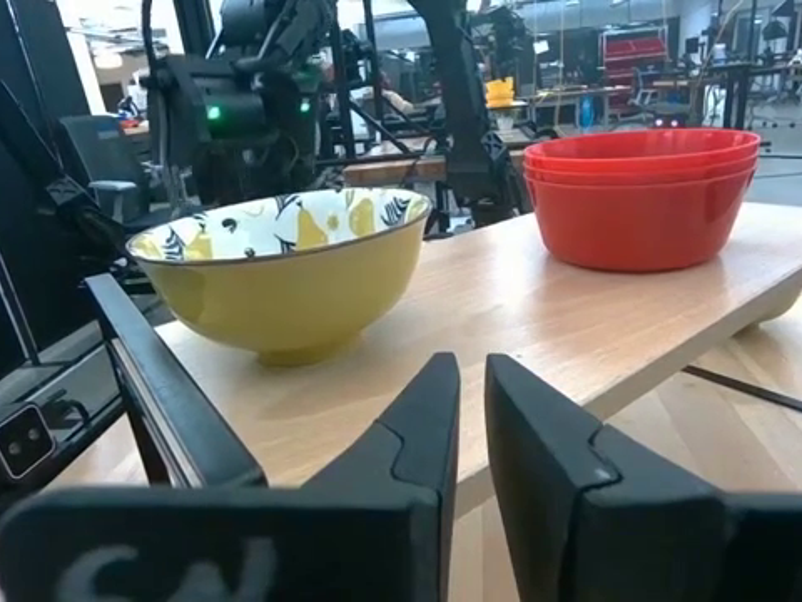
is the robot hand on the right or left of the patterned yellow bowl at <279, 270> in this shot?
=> Right
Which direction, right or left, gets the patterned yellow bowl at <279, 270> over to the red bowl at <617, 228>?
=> Right
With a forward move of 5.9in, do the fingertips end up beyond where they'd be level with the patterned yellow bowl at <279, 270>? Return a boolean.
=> True
